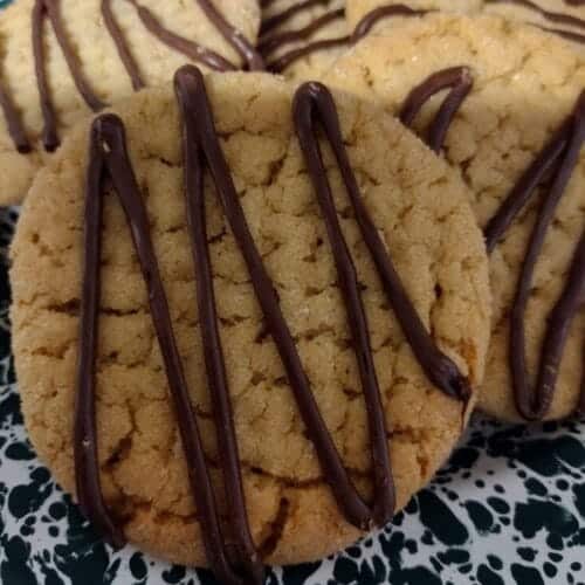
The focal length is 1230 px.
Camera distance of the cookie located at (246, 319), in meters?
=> 0.186 meters.
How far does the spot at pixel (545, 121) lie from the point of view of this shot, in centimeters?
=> 20.3 centimeters.
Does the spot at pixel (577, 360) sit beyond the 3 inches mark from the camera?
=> Yes.
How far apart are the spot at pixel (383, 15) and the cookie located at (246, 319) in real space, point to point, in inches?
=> 2.9 inches.
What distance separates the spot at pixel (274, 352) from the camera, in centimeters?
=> 18.5 centimeters.
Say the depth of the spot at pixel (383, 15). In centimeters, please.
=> 22.8 centimeters.
